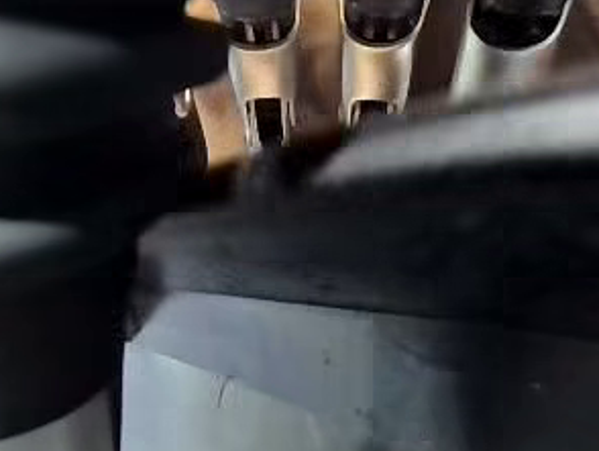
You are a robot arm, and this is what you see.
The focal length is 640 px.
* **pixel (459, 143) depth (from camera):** 3 inches.
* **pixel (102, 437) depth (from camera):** 3 inches.
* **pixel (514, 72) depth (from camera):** 5 inches.
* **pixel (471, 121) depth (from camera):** 3 inches.
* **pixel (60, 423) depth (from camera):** 3 inches.
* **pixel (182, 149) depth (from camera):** 3 inches.
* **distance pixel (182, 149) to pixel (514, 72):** 3 inches.
